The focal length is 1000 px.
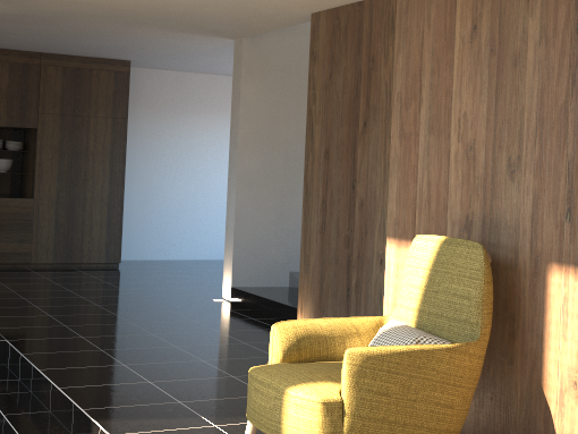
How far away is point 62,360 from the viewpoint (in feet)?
23.2

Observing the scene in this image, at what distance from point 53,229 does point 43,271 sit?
2.17ft

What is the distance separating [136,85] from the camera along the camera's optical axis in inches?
556

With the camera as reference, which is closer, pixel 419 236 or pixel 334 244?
pixel 419 236

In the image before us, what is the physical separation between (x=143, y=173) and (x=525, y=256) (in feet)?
33.6

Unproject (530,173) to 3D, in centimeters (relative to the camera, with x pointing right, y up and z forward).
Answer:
(110, 19, 450)

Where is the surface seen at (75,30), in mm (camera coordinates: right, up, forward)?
(-2173, 1909, 10289)

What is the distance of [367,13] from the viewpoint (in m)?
7.50

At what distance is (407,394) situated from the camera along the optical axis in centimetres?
417

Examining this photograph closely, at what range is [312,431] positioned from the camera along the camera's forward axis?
161 inches

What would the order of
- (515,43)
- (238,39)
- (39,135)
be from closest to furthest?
(515,43) → (238,39) → (39,135)

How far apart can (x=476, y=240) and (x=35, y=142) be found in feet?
29.4

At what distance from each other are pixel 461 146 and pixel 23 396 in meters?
3.50

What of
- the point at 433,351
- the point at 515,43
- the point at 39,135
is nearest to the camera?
the point at 433,351

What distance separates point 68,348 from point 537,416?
410 cm

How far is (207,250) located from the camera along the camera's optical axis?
48.4ft

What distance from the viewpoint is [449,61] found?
201 inches

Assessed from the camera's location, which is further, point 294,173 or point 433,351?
point 294,173

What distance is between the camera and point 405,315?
4828 mm

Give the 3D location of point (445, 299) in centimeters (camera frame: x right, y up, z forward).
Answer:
(71, -37, 456)

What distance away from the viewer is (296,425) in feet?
13.6

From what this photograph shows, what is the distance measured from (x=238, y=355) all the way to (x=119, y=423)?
82.3 inches

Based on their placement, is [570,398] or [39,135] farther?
[39,135]
